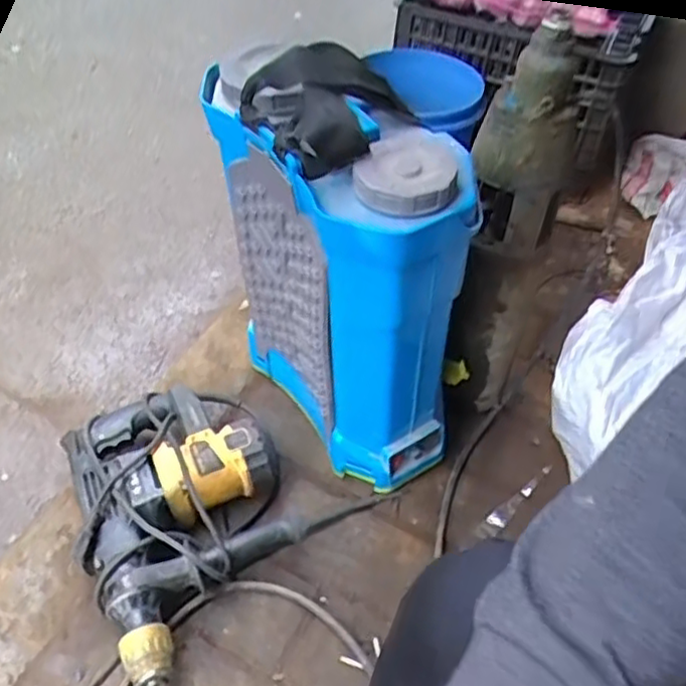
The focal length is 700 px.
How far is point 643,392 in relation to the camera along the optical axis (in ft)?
2.905

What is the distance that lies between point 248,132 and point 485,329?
1.328 ft

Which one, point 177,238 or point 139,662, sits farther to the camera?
point 177,238

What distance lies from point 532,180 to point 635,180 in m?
0.845

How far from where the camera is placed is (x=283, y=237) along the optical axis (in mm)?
824

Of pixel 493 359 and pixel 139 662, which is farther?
pixel 493 359

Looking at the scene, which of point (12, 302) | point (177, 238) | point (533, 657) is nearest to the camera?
point (533, 657)

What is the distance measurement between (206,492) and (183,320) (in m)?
0.678

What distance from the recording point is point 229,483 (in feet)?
2.935

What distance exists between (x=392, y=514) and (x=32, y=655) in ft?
1.545

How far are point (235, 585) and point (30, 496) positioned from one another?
0.500 metres

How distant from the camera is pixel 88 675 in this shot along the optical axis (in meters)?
0.793

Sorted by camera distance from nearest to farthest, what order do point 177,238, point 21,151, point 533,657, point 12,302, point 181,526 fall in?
1. point 533,657
2. point 181,526
3. point 12,302
4. point 177,238
5. point 21,151

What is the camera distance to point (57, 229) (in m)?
1.744

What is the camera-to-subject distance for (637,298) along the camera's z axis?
0.930 m

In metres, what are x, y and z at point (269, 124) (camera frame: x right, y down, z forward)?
(-0.078, -0.231, 0.737)

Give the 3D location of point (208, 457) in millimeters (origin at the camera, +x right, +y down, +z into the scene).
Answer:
(-173, 147, 900)

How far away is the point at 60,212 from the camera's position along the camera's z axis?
179.7 cm

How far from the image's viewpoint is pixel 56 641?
82.6 centimetres

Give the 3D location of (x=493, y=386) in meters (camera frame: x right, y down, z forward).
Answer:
(0.222, 0.065, 1.032)

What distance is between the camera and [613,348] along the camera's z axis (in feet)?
2.939

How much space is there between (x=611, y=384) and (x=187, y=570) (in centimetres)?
56.6
